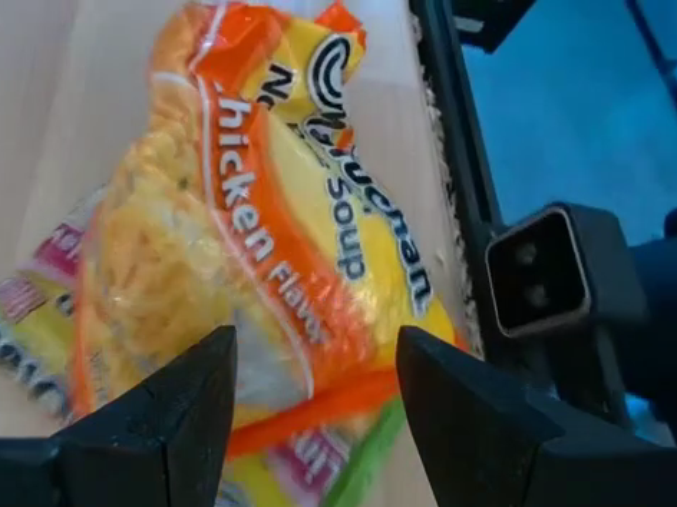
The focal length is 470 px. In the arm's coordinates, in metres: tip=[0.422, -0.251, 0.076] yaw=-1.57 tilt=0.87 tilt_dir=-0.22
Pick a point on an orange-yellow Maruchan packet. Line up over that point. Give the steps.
Orange-yellow Maruchan packet: pixel (250, 237)
Spot straight below the gripper: (306, 351)
Error right in the image ~ -0.017 m
Error up in the image ~ 0.022 m
Image right, in the arm's axes = (cos(yaw), sin(yaw)) = (cos(-1.57), sin(-1.57)) = (0.001, -1.000)
Image up, in the arm's axes = (-sin(yaw), cos(yaw)) = (1.000, 0.001)
Move = error right * image right + error up * image up = -0.017 * (0.001, -1.000) + 0.022 * (1.000, 0.001) = (0.022, 0.017) m
Target = tip + move = (0.422, -0.251) + (0.022, 0.017) = (0.444, -0.234) m
Distance to move = sqrt(0.022**2 + 0.017**2) = 0.028 m
Lined up before the move (within 0.02 m)? 0.028 >= 0.02, so no
